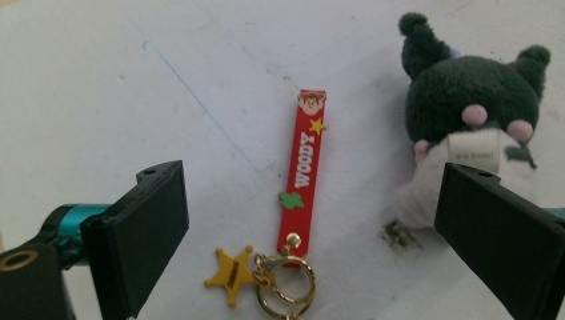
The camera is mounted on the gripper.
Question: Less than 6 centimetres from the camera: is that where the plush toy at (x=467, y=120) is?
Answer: No

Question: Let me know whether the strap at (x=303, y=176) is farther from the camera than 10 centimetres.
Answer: Yes

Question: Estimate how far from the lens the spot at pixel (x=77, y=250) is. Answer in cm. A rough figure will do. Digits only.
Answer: 7

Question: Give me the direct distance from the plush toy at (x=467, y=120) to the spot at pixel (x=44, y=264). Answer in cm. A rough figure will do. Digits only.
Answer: 16

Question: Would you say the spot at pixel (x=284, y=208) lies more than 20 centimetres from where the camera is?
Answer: No

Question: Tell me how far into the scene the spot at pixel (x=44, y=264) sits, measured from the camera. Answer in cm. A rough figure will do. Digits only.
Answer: 6

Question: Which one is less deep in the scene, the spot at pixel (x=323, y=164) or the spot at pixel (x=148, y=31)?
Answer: spot at pixel (x=323, y=164)

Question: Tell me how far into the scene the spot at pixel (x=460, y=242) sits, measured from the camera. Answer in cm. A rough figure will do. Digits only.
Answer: 9

